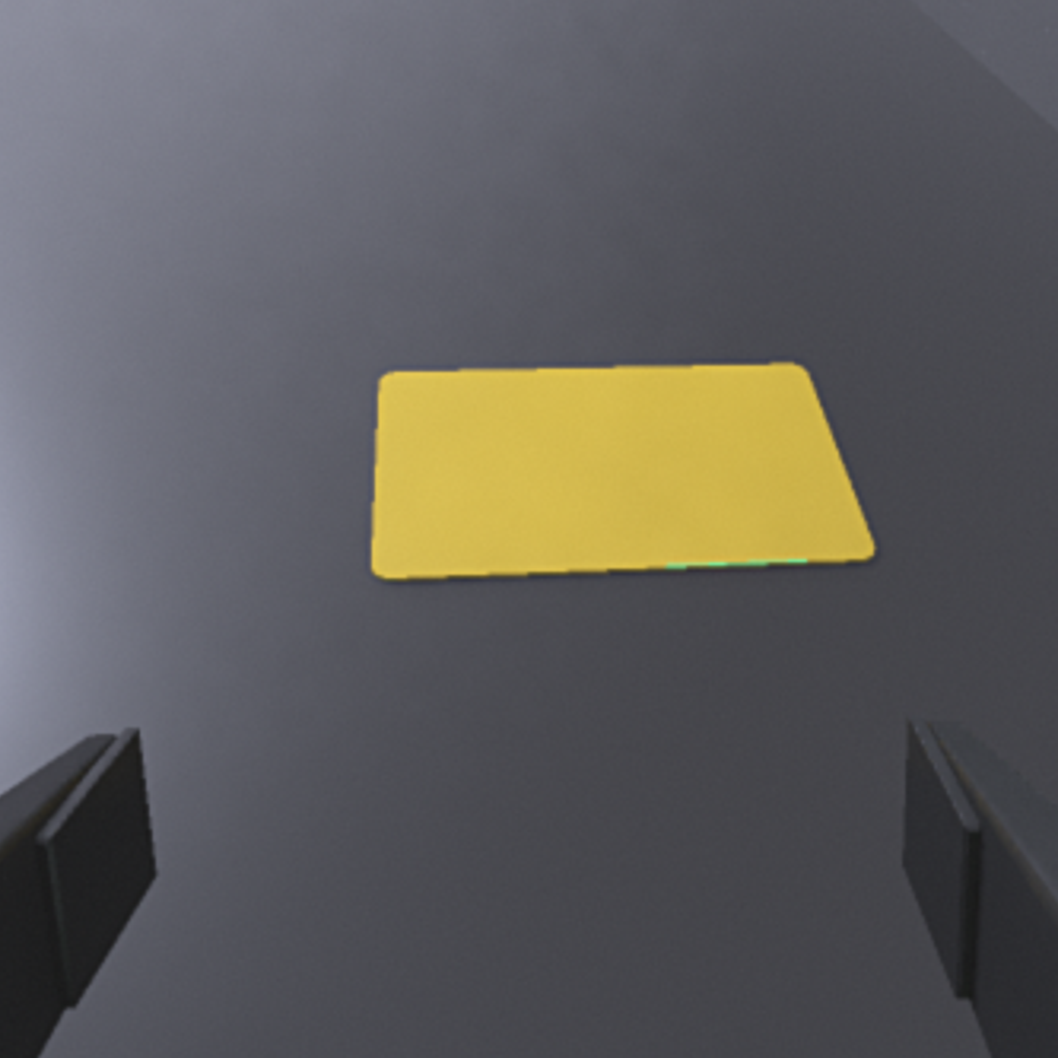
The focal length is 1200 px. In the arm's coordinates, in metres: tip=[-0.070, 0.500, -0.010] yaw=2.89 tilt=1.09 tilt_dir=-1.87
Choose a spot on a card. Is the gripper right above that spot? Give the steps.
Card: at (608, 471)
Spot straight below the gripper: (516, 1002)
Offset right in the picture ≈ 0.012 m
Offset up in the picture ≈ 0.094 m
Picture right, in the arm's axes = (cos(yaw), sin(yaw)) = (cos(2.89), sin(2.89)) = (-0.969, 0.249)
Picture up, in the arm's axes = (-sin(yaw), cos(yaw)) = (-0.249, -0.969)
Move = offset right * picture right + offset up * picture up = 0.012 * (-0.969, 0.249) + 0.094 * (-0.249, -0.969) = (-0.035, -0.088) m
Target = tip + move = (-0.070, 0.500) + (-0.035, -0.088) = (-0.105, 0.412) m
Length of the move = sqrt((-0.035)^2 + (-0.088)^2) = 0.095 m
Lined up (within 0.02 m)? 0.095 >= 0.02, so no
